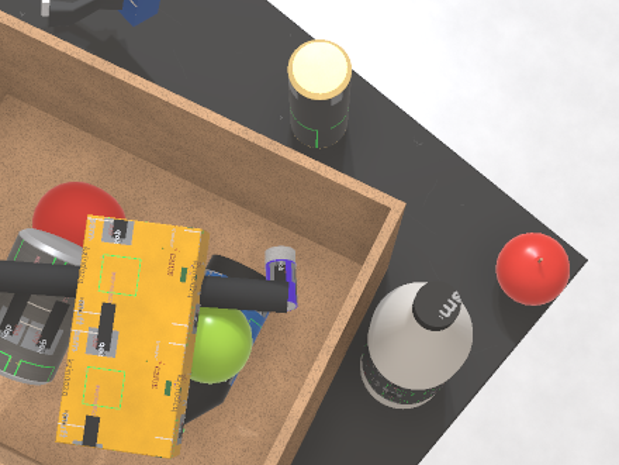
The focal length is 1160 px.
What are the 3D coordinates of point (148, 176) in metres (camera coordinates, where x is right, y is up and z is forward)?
(-0.149, 0.051, 1.075)

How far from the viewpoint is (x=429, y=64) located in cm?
185.6

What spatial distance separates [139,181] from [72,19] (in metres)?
0.167

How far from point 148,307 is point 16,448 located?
240 mm

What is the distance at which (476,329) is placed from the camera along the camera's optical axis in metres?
1.043

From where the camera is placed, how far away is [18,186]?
107.3 centimetres

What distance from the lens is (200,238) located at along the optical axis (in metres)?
0.872

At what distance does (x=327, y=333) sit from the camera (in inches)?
40.91

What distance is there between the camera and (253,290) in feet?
2.948

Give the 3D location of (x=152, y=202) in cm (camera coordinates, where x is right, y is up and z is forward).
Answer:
(-14.4, 2.8, 106.9)

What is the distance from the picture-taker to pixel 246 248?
1058 millimetres

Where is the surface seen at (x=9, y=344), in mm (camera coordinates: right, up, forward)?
(-237, -88, 915)

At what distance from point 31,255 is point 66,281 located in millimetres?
43

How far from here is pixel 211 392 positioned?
0.969 m

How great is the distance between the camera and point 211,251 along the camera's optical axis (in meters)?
1.058

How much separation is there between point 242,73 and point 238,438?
34.1 cm
